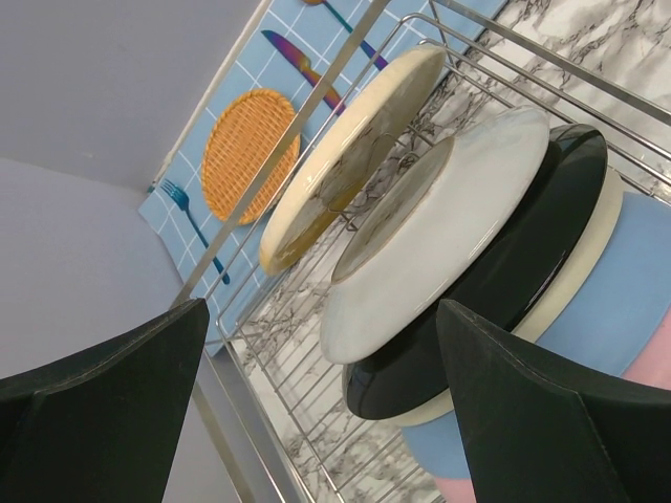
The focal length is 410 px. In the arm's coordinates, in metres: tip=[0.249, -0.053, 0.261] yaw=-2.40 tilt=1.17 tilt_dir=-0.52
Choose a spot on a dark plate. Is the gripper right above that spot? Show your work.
Dark plate: pixel (402, 376)
Going straight down, the gripper lands at: (402, 315)
Offset right in the image ~ -0.004 m
Offset up in the image ~ -0.029 m
Image right, in the arm's axes = (cos(yaw), sin(yaw)) = (cos(-2.40), sin(-2.40)) = (-0.737, -0.675)
Image up, in the arm's axes = (-sin(yaw), cos(yaw)) = (0.675, -0.737)
Move = offset right * image right + offset up * image up = -0.004 * (-0.737, -0.675) + (-0.029) * (0.675, -0.737) = (-0.017, 0.024) m
Goal = tip + move = (0.249, -0.053) + (-0.017, 0.024) = (0.232, -0.029) m
Length of the move = sqrt((-0.017)**2 + 0.024**2) = 0.029 m
Lined up (within 0.02 m)? 0.029 >= 0.02, so no
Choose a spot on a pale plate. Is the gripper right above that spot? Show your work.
Pale plate: pixel (444, 212)
Going straight down, the gripper lands at: (402, 315)
Offset right in the image ~ 0.019 m
Offset up in the image ~ 0.052 m
Image right, in the arm's axes = (cos(yaw), sin(yaw)) = (cos(-2.40), sin(-2.40)) = (-0.737, -0.675)
Image up, in the arm's axes = (-sin(yaw), cos(yaw)) = (0.675, -0.737)
Move = offset right * image right + offset up * image up = 0.019 * (-0.737, -0.675) + 0.052 * (0.675, -0.737) = (0.021, -0.051) m
Goal = tip + move = (0.249, -0.053) + (0.021, -0.051) = (0.270, -0.104) m
Length of the move = sqrt(0.021**2 + (-0.051)**2) = 0.055 m
Lined up (within 0.02 m)? 0.055 >= 0.02, so no
